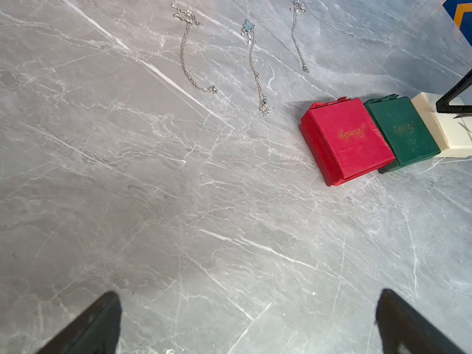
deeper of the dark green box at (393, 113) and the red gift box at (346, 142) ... dark green box
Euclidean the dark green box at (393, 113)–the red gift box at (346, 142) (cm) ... 10.1
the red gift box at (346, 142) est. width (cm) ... 8.6
